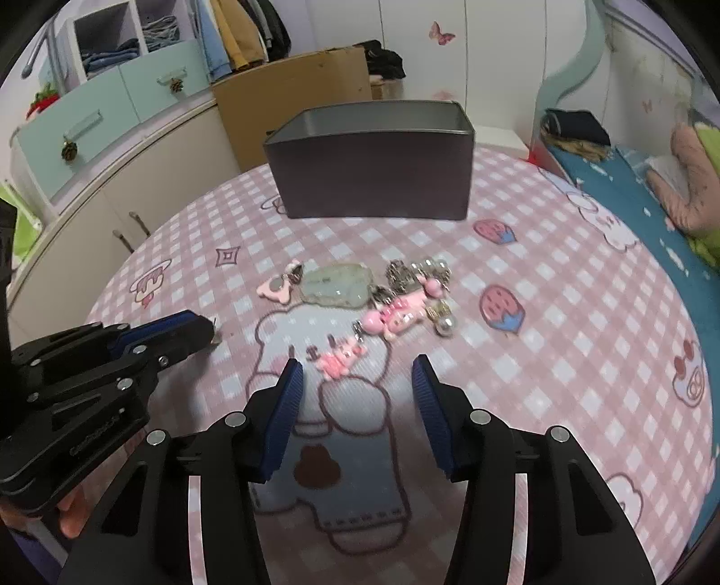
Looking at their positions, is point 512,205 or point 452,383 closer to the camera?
point 452,383

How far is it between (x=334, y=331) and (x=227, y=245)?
13.2 cm

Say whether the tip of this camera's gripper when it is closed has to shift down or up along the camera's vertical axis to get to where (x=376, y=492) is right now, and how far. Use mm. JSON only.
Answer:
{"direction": "down", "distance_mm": 44}

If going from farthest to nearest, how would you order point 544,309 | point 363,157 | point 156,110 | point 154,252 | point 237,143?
point 237,143, point 156,110, point 154,252, point 363,157, point 544,309

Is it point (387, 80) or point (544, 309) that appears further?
point (387, 80)

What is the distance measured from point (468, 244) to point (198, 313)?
0.625 ft

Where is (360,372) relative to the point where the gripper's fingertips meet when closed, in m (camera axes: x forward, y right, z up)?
(0.002, 0.002, 0.001)

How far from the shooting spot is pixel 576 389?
0.339 feet

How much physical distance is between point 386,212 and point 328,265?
0.199ft

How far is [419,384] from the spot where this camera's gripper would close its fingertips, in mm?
32

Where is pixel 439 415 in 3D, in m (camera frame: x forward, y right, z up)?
(0.082, 0.027, -0.037)

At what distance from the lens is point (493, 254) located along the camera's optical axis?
16.5 cm

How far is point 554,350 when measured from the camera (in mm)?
119

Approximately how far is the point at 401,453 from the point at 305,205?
0.595 ft

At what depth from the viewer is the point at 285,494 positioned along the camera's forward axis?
0.099 metres

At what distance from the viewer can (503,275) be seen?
0.505 feet

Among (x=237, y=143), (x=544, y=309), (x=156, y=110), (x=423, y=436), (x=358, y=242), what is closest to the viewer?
(x=423, y=436)

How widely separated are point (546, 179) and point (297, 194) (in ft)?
0.803

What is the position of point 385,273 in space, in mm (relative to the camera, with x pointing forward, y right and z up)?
(168, 18, 16)

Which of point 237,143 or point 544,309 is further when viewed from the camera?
point 237,143

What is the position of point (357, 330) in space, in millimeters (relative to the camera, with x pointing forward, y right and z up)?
(146, 1, -16)

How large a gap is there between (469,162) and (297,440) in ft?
0.609

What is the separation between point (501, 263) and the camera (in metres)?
0.160

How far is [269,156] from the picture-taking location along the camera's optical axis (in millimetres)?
175

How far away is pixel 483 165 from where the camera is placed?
23.9 centimetres

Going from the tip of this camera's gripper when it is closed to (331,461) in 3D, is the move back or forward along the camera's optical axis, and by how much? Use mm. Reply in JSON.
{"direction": "back", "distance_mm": 22}

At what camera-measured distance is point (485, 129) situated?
43.59 inches
